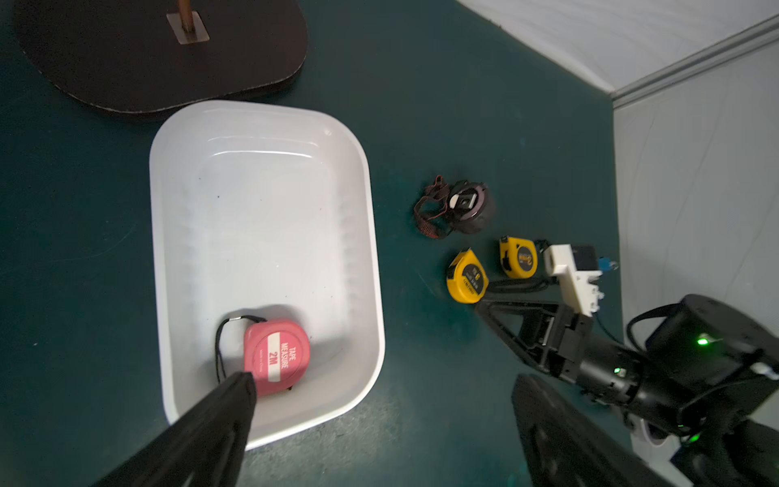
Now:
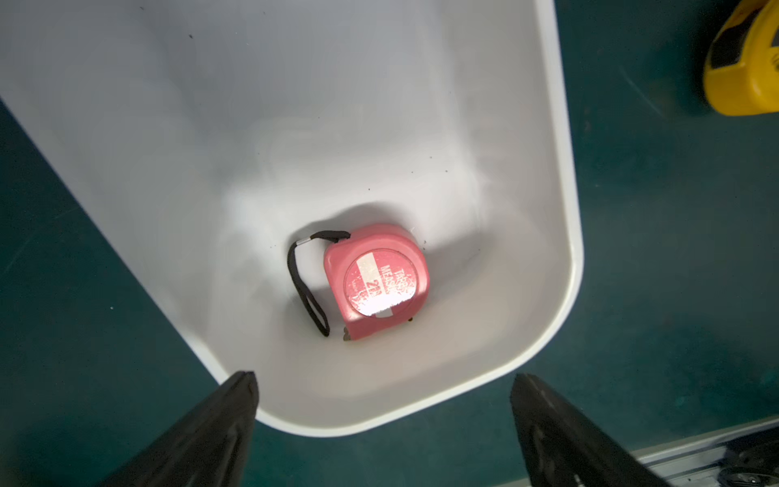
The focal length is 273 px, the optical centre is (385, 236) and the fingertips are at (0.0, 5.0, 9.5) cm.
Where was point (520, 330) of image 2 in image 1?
[347, 394]
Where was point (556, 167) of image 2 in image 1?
[375, 301]
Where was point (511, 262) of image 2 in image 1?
[356, 357]
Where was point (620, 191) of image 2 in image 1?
[418, 330]
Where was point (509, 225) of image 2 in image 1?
[358, 333]
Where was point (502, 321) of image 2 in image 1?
[340, 391]
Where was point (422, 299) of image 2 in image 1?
[301, 373]
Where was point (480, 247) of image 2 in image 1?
[342, 347]
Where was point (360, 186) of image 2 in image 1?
[281, 293]
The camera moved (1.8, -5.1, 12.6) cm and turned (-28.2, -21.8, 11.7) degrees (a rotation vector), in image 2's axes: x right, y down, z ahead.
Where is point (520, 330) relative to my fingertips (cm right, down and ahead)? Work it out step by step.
Same point in image 1: (347, 394)
Lens distortion: small, but non-square pixels can throw off triangulation
Depth by eye ≈ 13.4 cm
Right of the camera ≈ 6.6 cm
Down from the camera ≈ 4.3 cm
From the fingertips = (right, down, depth) - fingertips = (6.6, 4.3, 13.4) - (0.0, 5.0, 9.5) = (6.6, -0.7, 3.9) cm
If I closed now, would that point be between the fingertips? no
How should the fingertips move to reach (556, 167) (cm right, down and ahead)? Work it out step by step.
Same point in image 1: (375, 301)
Lens distortion: small
Without the rotation = (375, 301) rotated by (28.2, 21.8, -11.7) degrees = (485, 152)
Disparity in x = 485 - 556 = -71 px
Pixels from centre = 485 - 385 = 100 px
Depth = (focal length · move right - pixels from centre · move ahead) / disparity = (273 · 1.8 - 100 · 12.6) / (-71) = (491.4 - 1260) / (-71) = -768.6 / (-71) = 10.8 cm
Right of the camera = (x - centre x) · depth / focal length = (556 - 385) · 10.8 / 273 = 6.8 cm
Down from the camera = (y - centre y) · depth / focal length = (167 - 236) · 10.8 / 273 = -2.7 cm
From the fingertips = (right, down, depth) - fingertips = (6.8, -2.7, 10.8) - (0.0, 5.0, 9.5) = (6.8, -7.7, 1.3) cm
If I closed now, would that point be between the fingertips? no
